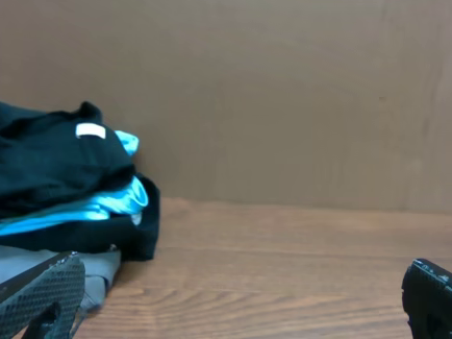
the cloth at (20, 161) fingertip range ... 14.7 in.
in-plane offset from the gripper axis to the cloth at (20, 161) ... Left by 9.9 in / down by 3.9 in.
